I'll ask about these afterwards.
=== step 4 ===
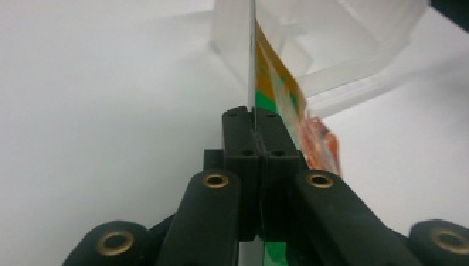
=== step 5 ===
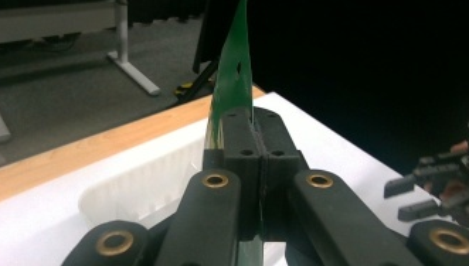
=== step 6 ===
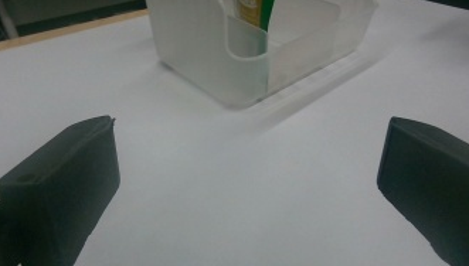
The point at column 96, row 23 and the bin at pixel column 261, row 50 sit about 30.6 centimeters from each other.
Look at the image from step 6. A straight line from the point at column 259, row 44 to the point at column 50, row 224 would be 21.1 centimeters long.
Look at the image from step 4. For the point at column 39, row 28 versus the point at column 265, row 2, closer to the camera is the point at column 39, row 28.
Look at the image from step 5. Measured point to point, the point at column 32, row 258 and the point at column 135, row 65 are 172.3 centimeters apart.
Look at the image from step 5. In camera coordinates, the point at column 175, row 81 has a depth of 187.0 centimeters.
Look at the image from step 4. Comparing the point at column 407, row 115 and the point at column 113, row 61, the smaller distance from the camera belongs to the point at column 113, row 61.
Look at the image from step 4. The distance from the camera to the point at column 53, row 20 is 32.9 centimeters.
